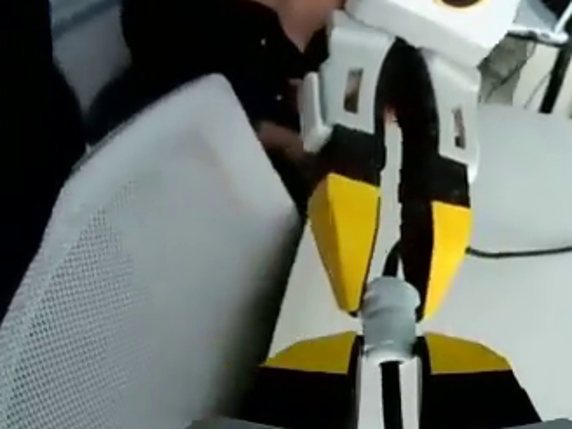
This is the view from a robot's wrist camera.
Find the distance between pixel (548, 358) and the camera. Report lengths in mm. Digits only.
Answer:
255
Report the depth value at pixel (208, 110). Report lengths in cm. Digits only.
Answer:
31.8
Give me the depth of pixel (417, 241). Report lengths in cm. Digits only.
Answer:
14.0
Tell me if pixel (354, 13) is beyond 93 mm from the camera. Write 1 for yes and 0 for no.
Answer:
1
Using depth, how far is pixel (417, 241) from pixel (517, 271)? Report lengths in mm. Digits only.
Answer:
261
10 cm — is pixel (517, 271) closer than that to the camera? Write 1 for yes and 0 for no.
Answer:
0
